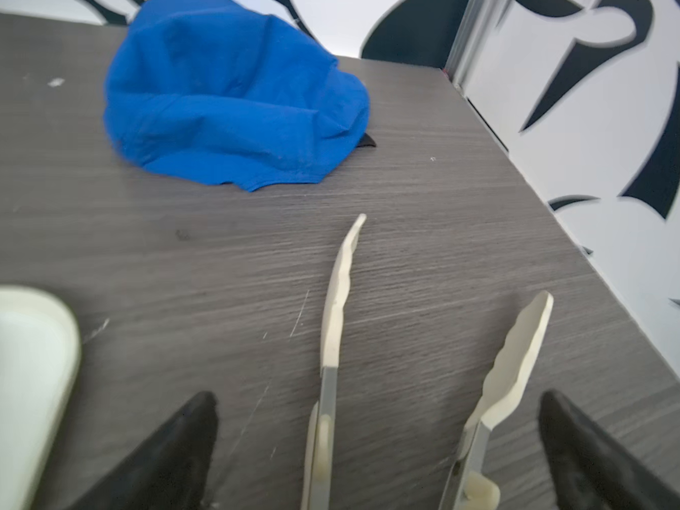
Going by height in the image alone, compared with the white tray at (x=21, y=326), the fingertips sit lower.
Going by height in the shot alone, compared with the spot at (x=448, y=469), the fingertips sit higher.
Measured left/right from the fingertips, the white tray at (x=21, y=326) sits 0.15 m to the left.
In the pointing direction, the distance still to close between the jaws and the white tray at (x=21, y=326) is 0.05 m.
